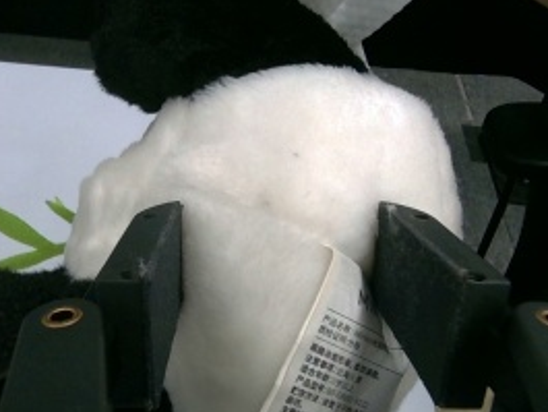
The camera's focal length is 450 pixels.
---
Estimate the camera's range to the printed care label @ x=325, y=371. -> 9.5 cm
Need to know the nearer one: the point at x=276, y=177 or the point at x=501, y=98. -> the point at x=276, y=177
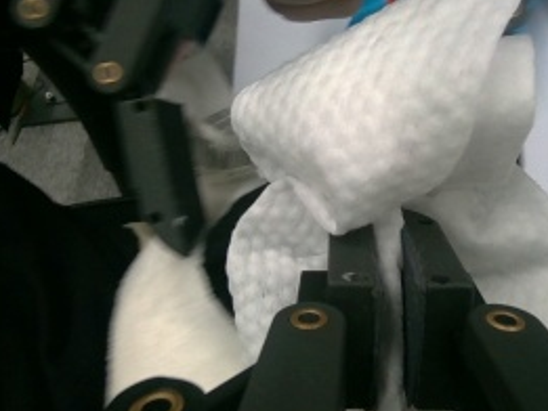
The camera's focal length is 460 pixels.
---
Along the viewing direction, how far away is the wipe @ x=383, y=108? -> 8.0 cm
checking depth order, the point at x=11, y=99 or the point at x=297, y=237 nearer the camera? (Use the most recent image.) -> the point at x=297, y=237
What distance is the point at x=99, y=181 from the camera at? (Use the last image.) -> 123.3 cm
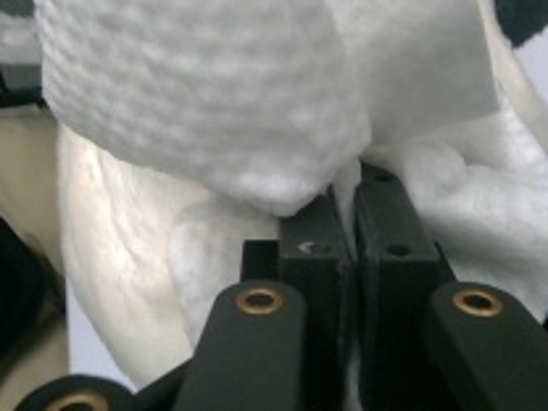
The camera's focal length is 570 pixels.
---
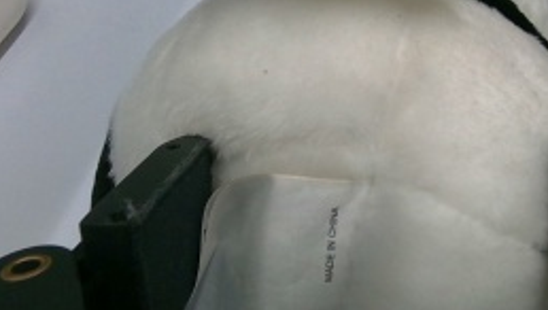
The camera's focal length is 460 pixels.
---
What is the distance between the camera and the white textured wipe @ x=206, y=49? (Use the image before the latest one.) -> 7.7 cm
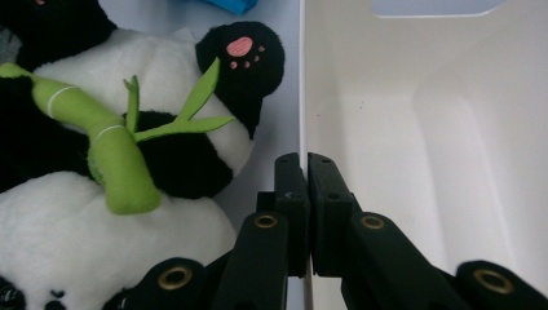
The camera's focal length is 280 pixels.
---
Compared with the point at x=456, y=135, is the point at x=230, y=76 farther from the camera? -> no
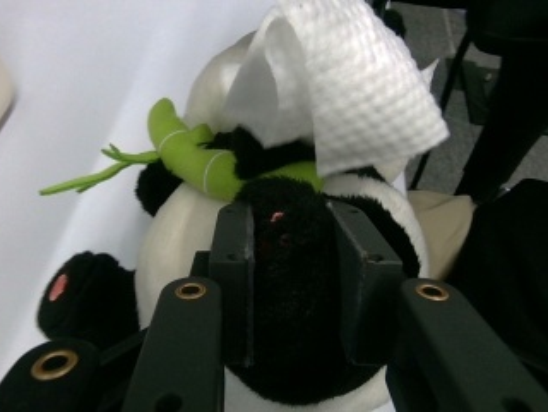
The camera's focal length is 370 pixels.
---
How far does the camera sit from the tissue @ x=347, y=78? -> 11.7 cm
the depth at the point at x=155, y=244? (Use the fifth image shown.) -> 13.1 cm
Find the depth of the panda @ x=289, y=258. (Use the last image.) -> 9.6 cm
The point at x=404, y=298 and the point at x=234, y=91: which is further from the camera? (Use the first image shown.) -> the point at x=234, y=91
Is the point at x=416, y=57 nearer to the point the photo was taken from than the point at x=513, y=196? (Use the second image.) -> yes
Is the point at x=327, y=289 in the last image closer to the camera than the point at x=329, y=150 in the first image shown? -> yes
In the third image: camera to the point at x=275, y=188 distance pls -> 9.1 cm
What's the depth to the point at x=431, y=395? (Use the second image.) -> 7.4 cm
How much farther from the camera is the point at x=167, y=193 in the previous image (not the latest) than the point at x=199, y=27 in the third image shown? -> 7.4 cm
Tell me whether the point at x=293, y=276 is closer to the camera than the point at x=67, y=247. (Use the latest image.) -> yes
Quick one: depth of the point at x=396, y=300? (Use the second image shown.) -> 9.0 cm
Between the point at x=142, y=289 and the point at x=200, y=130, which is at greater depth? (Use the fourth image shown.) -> the point at x=200, y=130
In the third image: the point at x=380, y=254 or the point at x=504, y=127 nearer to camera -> the point at x=380, y=254
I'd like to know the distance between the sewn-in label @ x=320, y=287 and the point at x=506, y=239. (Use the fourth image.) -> 3.5 cm
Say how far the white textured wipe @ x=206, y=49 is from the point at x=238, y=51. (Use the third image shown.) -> 0.4 cm
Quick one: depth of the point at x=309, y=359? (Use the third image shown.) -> 8.2 cm
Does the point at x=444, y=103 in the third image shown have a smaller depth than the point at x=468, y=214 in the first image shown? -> yes
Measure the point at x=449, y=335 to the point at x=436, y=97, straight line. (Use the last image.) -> 144.3 cm
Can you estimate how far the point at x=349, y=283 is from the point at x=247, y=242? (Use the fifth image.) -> 2.9 cm
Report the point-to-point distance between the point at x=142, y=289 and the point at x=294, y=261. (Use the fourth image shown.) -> 2.6 cm
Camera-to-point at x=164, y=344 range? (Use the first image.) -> 8.0 cm
